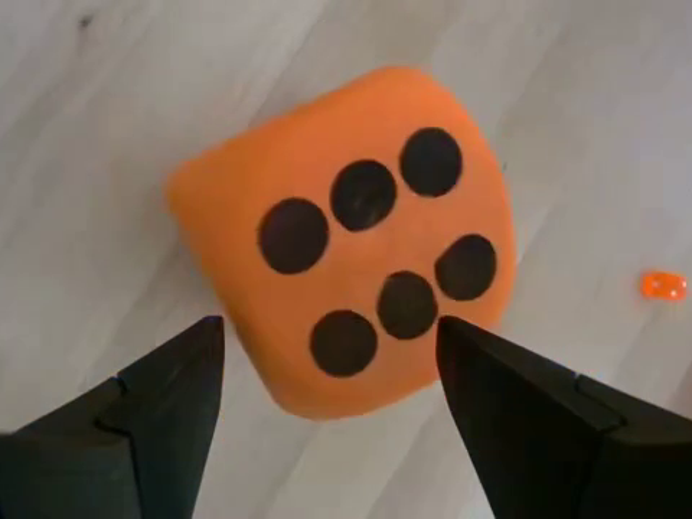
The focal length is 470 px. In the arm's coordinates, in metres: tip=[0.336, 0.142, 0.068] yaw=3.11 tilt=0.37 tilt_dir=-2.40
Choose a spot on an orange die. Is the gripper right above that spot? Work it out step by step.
Orange die: at (349, 299)
Spot straight below the gripper: (334, 333)
Error right in the picture ≈ 0.004 m
Error up in the picture ≈ 0.008 m
Picture right, in the arm's axes = (cos(yaw), sin(yaw)) = (cos(3.11), sin(3.11)) = (-1.000, 0.032)
Picture up, in the arm's axes = (-sin(yaw), cos(yaw)) = (-0.032, -1.000)
Move = error right · picture right + error up · picture up = 0.004 · (-1.000, 0.032) + 0.008 · (-0.032, -1.000) = (-0.004, -0.008) m
New position = tip + move = (0.336, 0.142) + (-0.004, -0.008) = (0.332, 0.134) m
Length of the move = √((-0.004)² + (-0.008)²) = 0.009 m
Lined up (within 0.02 m)? 0.009 < 0.02, so yes
